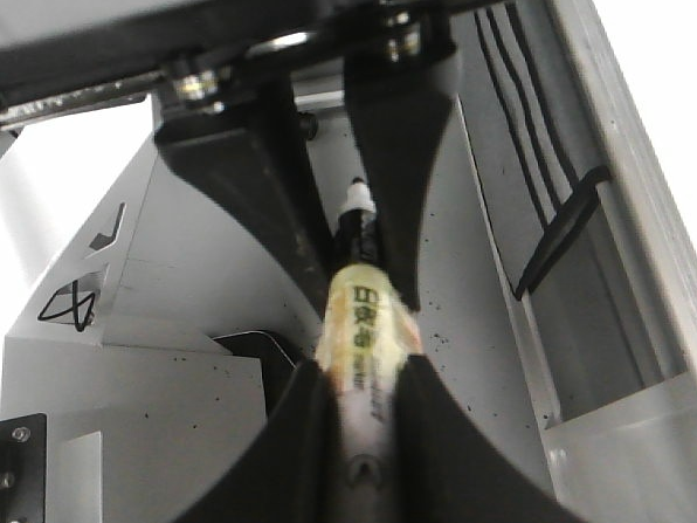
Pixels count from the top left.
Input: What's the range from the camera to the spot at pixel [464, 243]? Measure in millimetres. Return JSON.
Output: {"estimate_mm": 1166}
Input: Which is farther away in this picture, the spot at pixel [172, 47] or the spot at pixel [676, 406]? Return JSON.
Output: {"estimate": "spot at pixel [676, 406]"}
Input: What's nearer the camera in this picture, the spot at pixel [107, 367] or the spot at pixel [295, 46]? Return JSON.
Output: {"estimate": "spot at pixel [295, 46]"}
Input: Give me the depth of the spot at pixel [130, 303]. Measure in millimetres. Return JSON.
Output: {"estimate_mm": 1181}
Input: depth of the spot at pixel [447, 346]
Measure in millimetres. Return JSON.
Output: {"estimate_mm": 1090}
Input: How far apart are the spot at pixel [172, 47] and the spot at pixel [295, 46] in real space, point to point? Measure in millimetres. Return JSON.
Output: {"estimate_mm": 23}
